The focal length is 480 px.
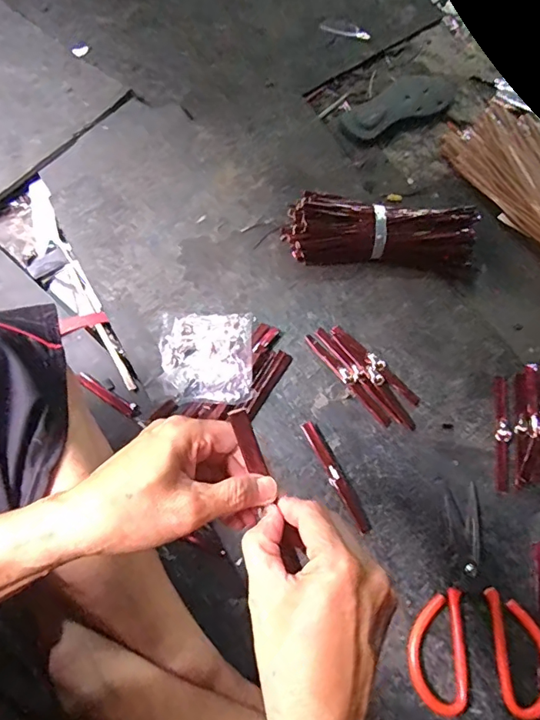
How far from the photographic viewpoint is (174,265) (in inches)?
26.45

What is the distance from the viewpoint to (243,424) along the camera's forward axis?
1.059 ft

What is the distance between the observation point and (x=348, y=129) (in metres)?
0.798

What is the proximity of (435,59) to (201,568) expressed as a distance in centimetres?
96.1

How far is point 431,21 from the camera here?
958 mm

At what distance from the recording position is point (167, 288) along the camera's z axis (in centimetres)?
65.3

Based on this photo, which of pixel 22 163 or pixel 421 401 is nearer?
pixel 421 401

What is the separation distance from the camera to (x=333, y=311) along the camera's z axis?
0.637 m

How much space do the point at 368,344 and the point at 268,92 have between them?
49.5 centimetres

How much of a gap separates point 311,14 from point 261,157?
417 mm

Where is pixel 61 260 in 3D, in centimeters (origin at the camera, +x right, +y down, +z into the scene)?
(-29.7, -14.2, 68.9)

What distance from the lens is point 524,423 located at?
574mm

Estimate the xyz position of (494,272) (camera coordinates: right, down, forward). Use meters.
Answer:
(0.324, -0.126, 0.700)

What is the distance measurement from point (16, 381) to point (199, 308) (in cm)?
28.9

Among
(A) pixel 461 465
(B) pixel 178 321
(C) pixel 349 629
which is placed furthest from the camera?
(B) pixel 178 321

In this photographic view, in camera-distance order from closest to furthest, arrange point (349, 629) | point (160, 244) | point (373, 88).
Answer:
point (349, 629) → point (160, 244) → point (373, 88)

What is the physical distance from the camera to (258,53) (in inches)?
34.58

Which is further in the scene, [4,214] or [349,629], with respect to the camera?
[4,214]

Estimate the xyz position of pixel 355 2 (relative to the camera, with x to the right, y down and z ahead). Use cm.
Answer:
(16.9, -70.6, 95.8)

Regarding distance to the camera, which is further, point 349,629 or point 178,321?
point 178,321

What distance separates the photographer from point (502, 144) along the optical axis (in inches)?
29.12

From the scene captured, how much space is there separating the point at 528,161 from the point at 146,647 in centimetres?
80.6

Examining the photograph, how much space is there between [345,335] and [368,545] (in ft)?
0.826
